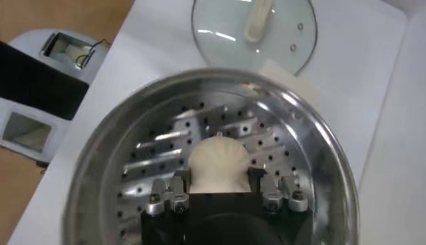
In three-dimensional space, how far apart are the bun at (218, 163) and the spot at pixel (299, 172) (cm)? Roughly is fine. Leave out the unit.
12

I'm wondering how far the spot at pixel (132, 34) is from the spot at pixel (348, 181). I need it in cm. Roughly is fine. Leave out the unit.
46

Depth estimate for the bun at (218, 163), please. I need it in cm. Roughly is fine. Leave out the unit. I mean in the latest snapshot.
23

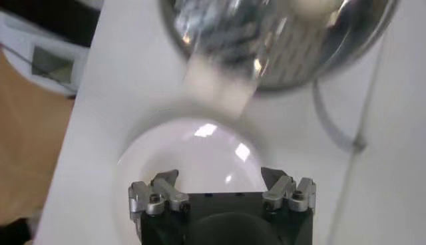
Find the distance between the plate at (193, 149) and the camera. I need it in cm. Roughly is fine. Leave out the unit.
45

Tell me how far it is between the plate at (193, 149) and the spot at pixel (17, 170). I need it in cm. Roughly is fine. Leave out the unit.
120

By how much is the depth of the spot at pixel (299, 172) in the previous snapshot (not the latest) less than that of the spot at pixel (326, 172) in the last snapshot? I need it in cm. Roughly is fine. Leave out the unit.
19

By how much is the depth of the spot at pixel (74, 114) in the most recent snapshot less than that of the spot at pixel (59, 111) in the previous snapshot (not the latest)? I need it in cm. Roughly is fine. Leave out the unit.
42

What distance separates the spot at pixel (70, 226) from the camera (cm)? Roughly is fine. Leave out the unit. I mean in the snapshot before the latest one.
21

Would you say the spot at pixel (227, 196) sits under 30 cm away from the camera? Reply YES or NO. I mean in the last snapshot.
YES

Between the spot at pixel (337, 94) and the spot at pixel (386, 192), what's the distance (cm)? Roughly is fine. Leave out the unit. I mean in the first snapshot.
22

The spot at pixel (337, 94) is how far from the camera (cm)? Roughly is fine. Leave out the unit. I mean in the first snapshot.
49

